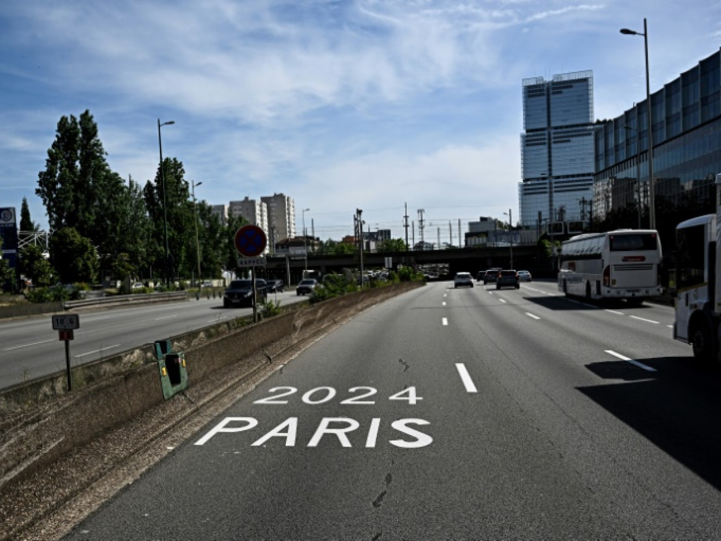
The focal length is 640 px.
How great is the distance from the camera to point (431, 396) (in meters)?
9.19

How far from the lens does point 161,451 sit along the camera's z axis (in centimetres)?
654

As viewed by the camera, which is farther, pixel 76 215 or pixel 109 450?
pixel 76 215

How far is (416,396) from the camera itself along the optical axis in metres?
9.25

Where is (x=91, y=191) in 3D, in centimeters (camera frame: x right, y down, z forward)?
(-2575, -754, 6127)

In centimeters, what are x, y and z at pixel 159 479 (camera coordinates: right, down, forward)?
(-177, 184, 563)

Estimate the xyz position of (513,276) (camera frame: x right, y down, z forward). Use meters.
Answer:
(12.75, 0.48, 54.03)

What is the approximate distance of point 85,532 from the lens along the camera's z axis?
14.6ft

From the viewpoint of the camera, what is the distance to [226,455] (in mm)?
6374

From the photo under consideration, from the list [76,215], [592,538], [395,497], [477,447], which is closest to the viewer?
[592,538]

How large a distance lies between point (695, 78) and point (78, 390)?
7907 cm

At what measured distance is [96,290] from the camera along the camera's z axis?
176 ft

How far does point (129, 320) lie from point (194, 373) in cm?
2127

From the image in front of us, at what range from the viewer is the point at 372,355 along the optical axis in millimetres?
14000

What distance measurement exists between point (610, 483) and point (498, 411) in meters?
2.87

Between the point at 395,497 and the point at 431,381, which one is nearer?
the point at 395,497

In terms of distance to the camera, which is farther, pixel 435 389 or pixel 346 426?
pixel 435 389

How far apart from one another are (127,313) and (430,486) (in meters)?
32.6

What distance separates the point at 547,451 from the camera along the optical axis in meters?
6.27

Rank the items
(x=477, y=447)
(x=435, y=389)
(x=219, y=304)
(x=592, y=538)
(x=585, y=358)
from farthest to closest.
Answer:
1. (x=219, y=304)
2. (x=585, y=358)
3. (x=435, y=389)
4. (x=477, y=447)
5. (x=592, y=538)

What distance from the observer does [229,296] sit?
119ft

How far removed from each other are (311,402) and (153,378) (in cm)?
238

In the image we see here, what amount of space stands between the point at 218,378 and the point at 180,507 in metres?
4.71
